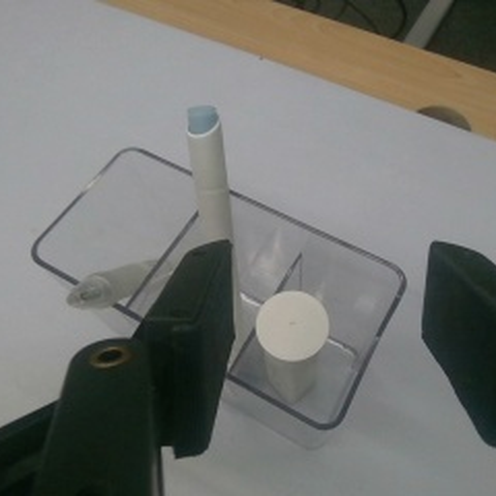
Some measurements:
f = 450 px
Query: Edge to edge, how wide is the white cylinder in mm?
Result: 22
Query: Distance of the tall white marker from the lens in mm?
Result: 162
